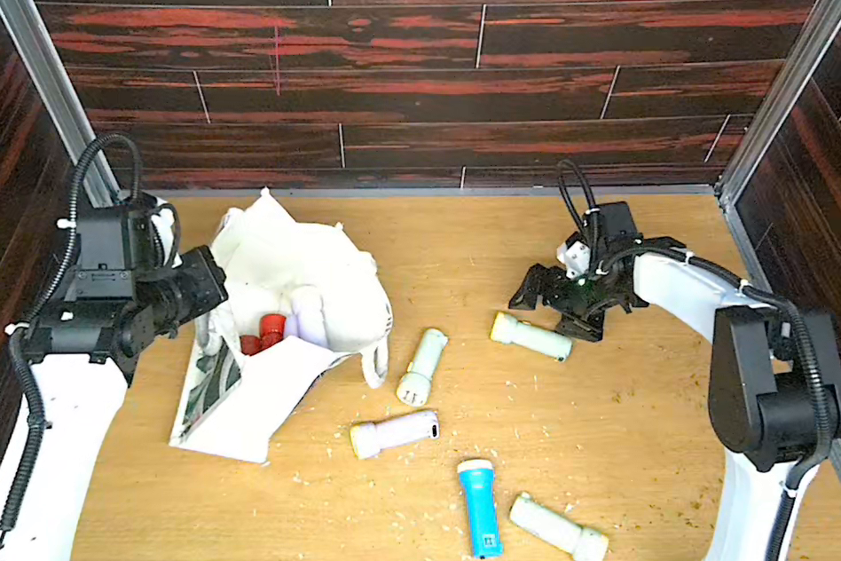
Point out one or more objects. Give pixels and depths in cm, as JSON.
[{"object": "blue flashlight", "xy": [478, 486], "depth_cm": 84.8}]
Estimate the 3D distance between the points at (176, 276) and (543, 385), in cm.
56.9
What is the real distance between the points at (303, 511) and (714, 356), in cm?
55.0
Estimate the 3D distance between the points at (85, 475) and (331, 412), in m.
0.495
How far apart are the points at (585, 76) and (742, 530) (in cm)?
69.4
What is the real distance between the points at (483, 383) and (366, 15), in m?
0.571
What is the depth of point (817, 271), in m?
1.002
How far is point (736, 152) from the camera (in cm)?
117.2
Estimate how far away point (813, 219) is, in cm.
101.0
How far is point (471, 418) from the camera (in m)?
0.943
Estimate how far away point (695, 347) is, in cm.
101.0
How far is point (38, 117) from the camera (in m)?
1.049
